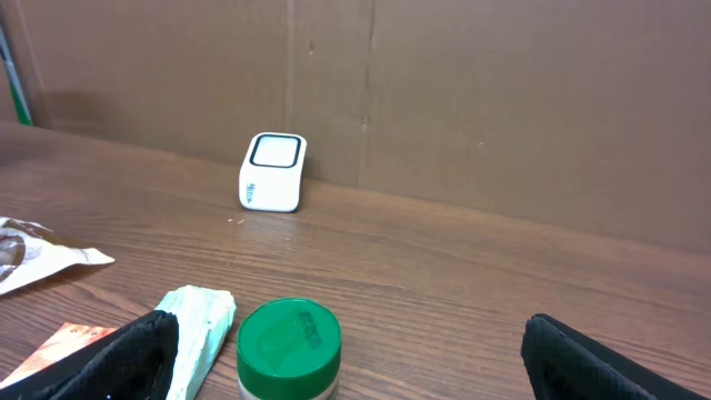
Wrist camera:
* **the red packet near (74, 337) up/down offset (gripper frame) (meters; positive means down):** 0.146
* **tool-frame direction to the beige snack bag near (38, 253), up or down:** down
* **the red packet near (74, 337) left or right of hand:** left
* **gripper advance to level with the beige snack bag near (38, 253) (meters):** 0.230
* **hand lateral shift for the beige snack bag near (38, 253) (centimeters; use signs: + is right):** -31.8
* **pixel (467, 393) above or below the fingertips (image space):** below
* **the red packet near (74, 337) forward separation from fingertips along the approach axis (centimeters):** 13.8
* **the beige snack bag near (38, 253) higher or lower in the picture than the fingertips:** higher
